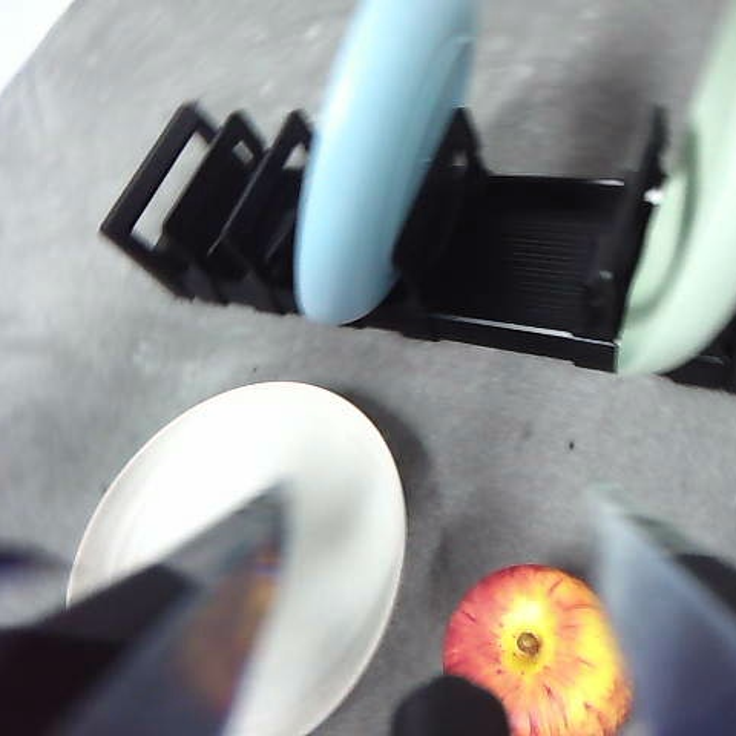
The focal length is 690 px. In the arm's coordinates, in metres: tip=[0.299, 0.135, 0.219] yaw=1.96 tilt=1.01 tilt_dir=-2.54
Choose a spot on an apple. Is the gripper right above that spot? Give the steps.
Apple: at (535, 652)
Going straight down, the gripper lands at: (561, 661)
Error right in the image ≈ -0.010 m
Error up in the image ≈ 0.004 m
Image right, in the arm's axes = (cos(yaw), sin(yaw)) = (cos(1.96), sin(1.96)) = (-0.379, 0.925)
Image up, in the arm's axes = (-sin(yaw), cos(yaw)) = (-0.925, -0.379)
Move = error right * image right + error up * image up = -0.010 * (-0.379, 0.925) + 0.004 * (-0.925, -0.379) = (0.000, -0.011) m
New position = tip + move = (0.299, 0.135) + (0.000, -0.011) = (0.299, 0.124) m
Length of the move = sqrt(0.000^2 + (-0.011)^2) = 0.011 m
Lined up (within 0.02 m)? 0.011 < 0.02, so yes
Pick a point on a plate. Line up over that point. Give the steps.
Plate: at (313, 476)
Going straight down, the gripper lands at: (561, 661)
Error right in the image ≈ -0.138 m
Error up in the image ≈ 0.114 m
Image right, in the arm's axes = (cos(yaw), sin(yaw)) = (cos(1.96), sin(1.96)) = (-0.379, 0.925)
Image up, in the arm's axes = (-sin(yaw), cos(yaw)) = (-0.925, -0.379)
Move = error right * image right + error up * image up = -0.138 * (-0.379, 0.925) + 0.114 * (-0.925, -0.379) = (-0.053, -0.171) m
New position = tip + move = (0.299, 0.135) + (-0.053, -0.171) = (0.246, -0.036) m
Length of the move = sqrt((-0.053)^2 + (-0.171)^2) = 0.179 m
Lined up before moving (within 0.02 m)? 0.179 >= 0.02, so no
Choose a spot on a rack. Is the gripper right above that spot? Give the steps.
Rack: at (535, 261)
Going straight down, the gripper lands at: (561, 661)
Error right in the image ≈ 0.000 m
Error up in the image ≈ 0.228 m
Image right, in the arm's axes = (cos(yaw), sin(yaw)) = (cos(1.96), sin(1.96)) = (-0.379, 0.925)
Image up, in the arm's axes = (-sin(yaw), cos(yaw)) = (-0.925, -0.379)
Move = error right * image right + error up * image up = 0.000 * (-0.379, 0.925) + 0.228 * (-0.925, -0.379) = (-0.211, -0.086) m
New position = tip + move = (0.299, 0.135) + (-0.211, -0.086) = (0.088, 0.049) m
Length of the move = sqrt((-0.211)^2 + (-0.086)^2) = 0.228 m
Lined up (within 0.02 m)? 0.228 >= 0.02, so no
